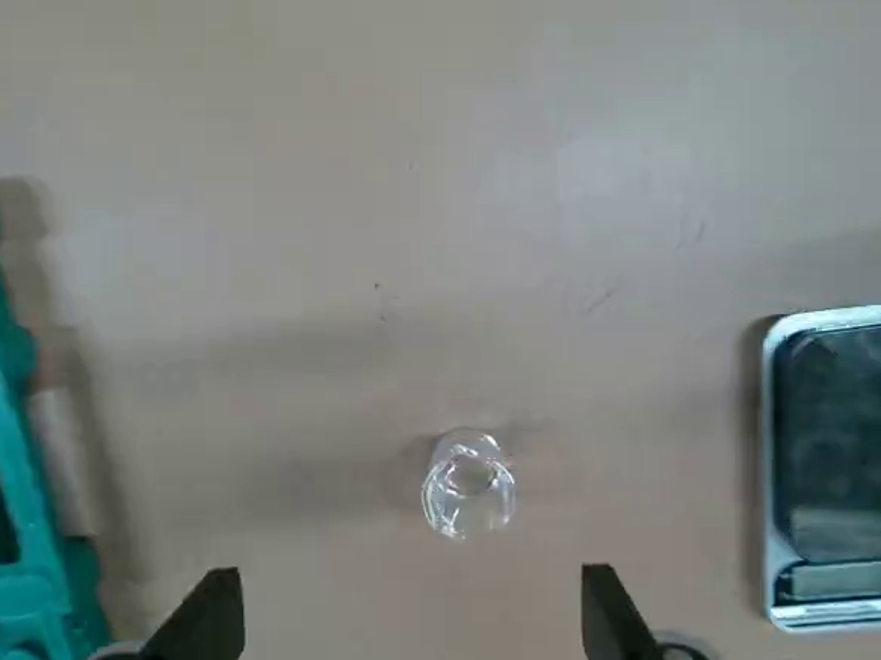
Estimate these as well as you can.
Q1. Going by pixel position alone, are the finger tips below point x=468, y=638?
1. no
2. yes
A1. 1.

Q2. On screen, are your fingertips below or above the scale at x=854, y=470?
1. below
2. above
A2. 1.

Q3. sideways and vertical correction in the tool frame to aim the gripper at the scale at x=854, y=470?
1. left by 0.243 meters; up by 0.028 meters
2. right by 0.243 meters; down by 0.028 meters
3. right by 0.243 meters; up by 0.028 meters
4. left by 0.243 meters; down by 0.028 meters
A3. 2.

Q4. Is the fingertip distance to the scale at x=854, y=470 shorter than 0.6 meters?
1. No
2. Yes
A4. 2.

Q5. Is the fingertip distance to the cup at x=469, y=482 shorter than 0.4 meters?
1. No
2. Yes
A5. 2.

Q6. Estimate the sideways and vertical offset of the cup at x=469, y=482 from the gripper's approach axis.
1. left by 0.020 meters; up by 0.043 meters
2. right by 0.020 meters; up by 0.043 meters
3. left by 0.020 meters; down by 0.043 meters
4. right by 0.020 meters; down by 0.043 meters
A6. 4.

